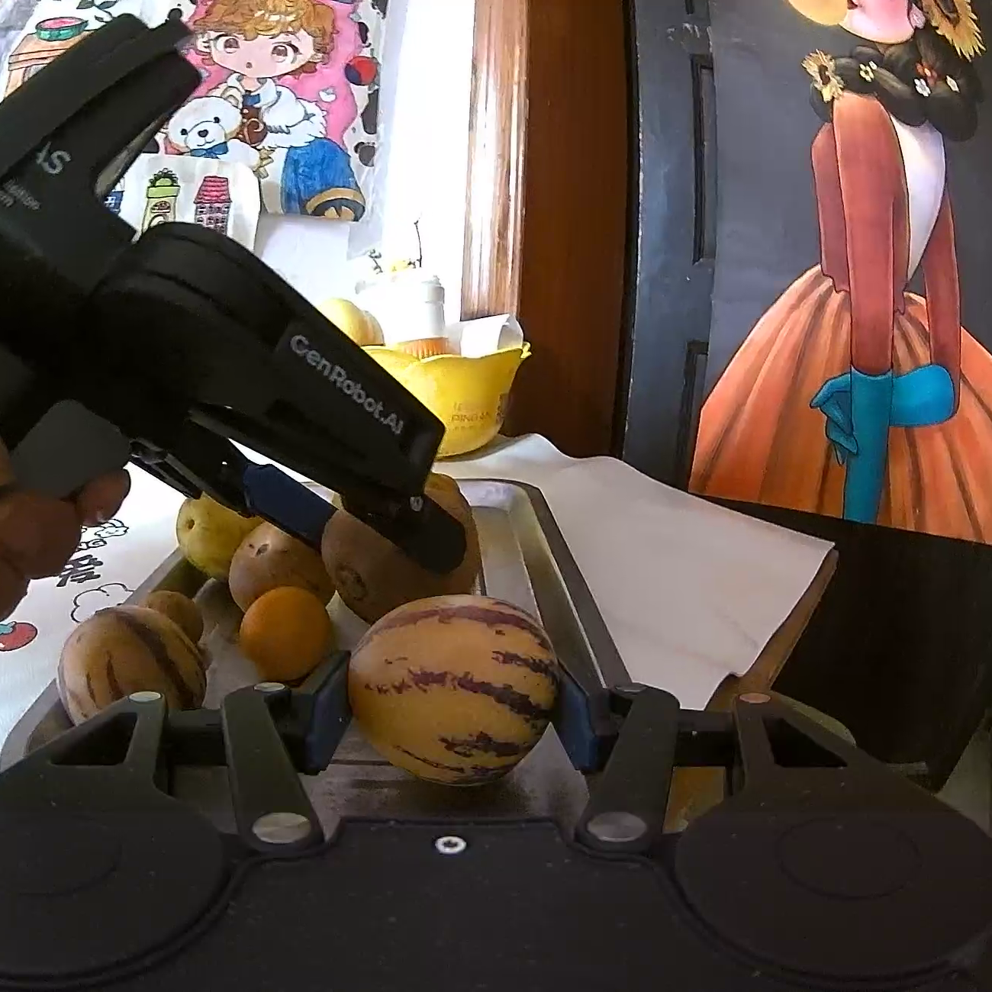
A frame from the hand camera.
Operator: A shout from the camera bounces off each object. Which of the striped melon at (454, 680) or the small orange at (285, 635) sends its echo back quicker?
A: the small orange
B: the striped melon
Robot: B
Operator: After rotating the image 180 degrees, does the striped melon at (454, 680) appear to the left of the small orange at (285, 635)?
A: yes
B: no
Robot: A
Operator: Measured horizontally, which is nearer the right border of the photo: the small orange at (285, 635) or the striped melon at (454, 680)?
A: the striped melon
B: the small orange
Robot: A
Operator: Which side edge of the image is the pale round fruit at (213, 532) close to, right or left?
A: right
B: left
Robot: B
Operator: Which direction should the small orange at (285, 635) be pushed, toward the camera or away from the camera, so it ends up the same distance from the lens as the striped melon at (454, 680)?
A: toward the camera
B: away from the camera
Robot: A
